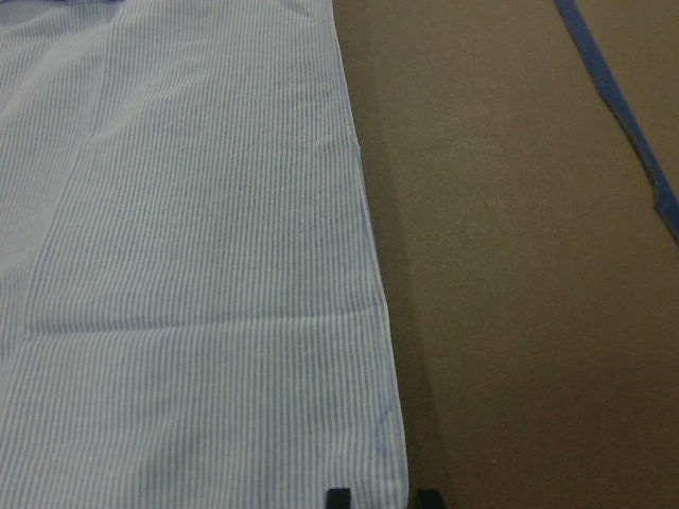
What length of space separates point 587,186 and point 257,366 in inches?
6.10

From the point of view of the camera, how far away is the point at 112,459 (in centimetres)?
18.3

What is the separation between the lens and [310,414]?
7.05 inches

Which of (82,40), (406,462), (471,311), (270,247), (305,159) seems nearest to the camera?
(406,462)

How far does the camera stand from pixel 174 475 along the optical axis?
176mm

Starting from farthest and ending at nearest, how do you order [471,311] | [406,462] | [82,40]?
[82,40]
[471,311]
[406,462]

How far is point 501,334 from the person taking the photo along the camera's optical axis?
0.18 metres

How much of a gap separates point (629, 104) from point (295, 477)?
21.4cm

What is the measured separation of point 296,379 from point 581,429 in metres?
0.10

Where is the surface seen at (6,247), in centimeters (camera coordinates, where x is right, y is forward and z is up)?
(-16.7, 24.4, 0.3)

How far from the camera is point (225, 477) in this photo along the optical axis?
0.569 ft

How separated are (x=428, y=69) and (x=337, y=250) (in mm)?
116

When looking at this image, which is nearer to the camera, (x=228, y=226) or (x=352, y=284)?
(x=352, y=284)

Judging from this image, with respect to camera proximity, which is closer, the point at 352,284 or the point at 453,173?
the point at 352,284

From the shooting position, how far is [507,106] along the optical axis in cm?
23.5

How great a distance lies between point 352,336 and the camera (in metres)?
0.19

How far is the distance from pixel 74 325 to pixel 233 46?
0.595ft

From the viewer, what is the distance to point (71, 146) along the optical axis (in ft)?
0.90

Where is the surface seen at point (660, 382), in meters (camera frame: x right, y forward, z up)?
(0.108, 0.166, -0.044)

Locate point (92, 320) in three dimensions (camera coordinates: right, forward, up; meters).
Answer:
(-0.108, 0.214, -0.030)

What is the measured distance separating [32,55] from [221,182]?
0.642 feet

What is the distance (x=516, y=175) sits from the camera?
8.48 inches

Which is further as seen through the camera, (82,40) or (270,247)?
(82,40)
